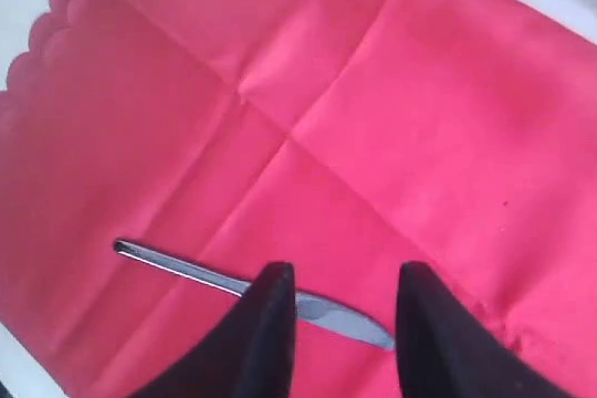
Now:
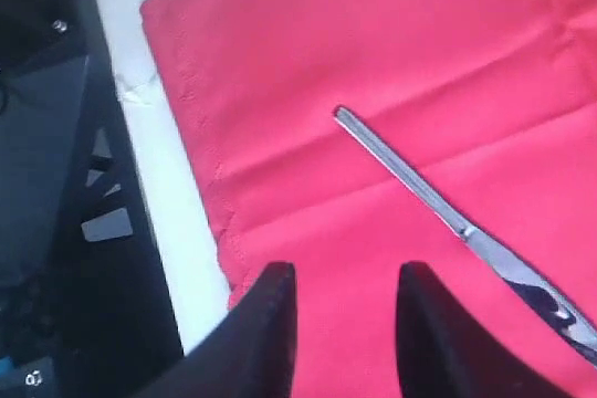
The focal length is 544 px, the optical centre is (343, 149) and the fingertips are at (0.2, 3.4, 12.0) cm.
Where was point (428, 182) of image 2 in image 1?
[205, 266]
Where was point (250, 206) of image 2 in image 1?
[85, 362]
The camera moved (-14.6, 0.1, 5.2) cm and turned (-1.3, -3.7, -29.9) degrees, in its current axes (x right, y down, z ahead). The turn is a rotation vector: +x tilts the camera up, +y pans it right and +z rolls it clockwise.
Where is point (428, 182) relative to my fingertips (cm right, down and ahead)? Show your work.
Same point in image 1: (205, 266)
Lens distortion: small
With the camera's turn undone = (205, 266) rotated by (1.3, 3.7, 29.9) degrees = (205, 178)
Parallax in x = 205 - 428 = -223 px
Pixels from centre = 205 - 343 = -138 px
Depth = (focal length * move right - pixels from centre * move ahead) / parallax = (544 * (-14.6) - (-138) * 5.2) / (-223) = (-7942.4 - (-717.6)) / (-223) = -7224.8 / (-223) = 32.4 cm
Right of the camera = (x - centre x) * depth / focal length = (428 - 343) * 32.4 / 544 = 5.1 cm
Down from the camera = (y - centre y) * depth / focal length = (182 - 149) * 32.4 / 544 = 2.0 cm
Offset = (right, down, depth) - fingertips = (5.1, 2.0, 32.4) - (0.2, 3.4, 12.0) = (4.9, -1.4, 20.4) cm
Would closing now pinch that exact spot? no
